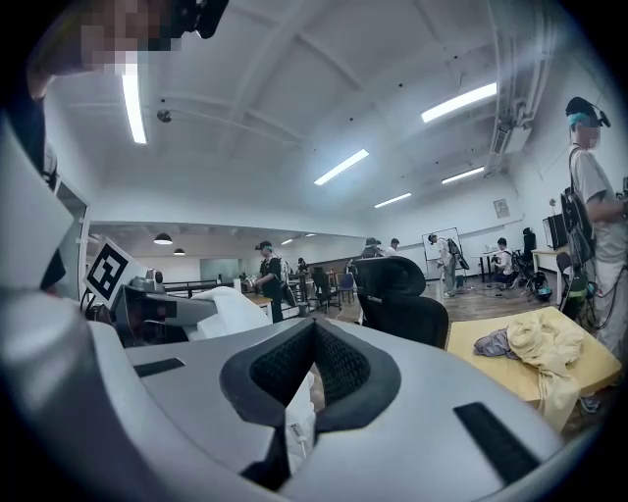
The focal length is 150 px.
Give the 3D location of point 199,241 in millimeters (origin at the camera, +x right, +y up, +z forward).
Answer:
(-6014, 314, 6627)

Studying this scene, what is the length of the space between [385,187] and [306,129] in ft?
11.824

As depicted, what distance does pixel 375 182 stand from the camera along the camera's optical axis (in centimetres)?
464.0

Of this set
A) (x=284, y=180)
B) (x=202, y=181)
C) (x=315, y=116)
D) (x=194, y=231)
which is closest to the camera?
(x=315, y=116)

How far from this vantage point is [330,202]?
5810 millimetres

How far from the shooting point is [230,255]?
7.524m

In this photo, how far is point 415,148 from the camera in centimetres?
297.3

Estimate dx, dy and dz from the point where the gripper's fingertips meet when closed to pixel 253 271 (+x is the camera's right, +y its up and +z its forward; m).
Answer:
(-3.543, -1.311, 8.100)

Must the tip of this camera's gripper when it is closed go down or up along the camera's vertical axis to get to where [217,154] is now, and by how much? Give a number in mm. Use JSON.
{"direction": "up", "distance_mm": 2244}

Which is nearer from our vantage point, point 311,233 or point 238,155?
point 238,155

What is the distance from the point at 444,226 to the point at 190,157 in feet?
25.444

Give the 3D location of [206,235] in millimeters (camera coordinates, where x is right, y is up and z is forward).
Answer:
(-5749, 633, 6864)

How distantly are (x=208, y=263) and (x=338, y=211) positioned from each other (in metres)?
7.391

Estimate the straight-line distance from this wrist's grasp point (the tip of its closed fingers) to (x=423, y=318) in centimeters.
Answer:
54.2

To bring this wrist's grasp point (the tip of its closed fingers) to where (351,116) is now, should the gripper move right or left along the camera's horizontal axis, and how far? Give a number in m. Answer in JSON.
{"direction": "right", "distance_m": 0.735}

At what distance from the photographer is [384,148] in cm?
312.6

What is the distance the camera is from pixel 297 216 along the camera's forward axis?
493.7 centimetres

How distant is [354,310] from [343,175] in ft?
12.635

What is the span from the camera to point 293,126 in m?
2.524

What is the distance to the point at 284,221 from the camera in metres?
4.623

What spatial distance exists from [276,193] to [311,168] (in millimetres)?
1412

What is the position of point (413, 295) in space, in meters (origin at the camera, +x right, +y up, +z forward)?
(0.358, -0.174, 0.466)

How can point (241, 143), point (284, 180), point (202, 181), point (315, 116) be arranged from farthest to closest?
point (284, 180), point (202, 181), point (241, 143), point (315, 116)

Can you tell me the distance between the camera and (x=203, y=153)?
2604mm

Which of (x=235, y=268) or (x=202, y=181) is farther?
(x=235, y=268)

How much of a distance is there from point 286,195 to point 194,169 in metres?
2.811
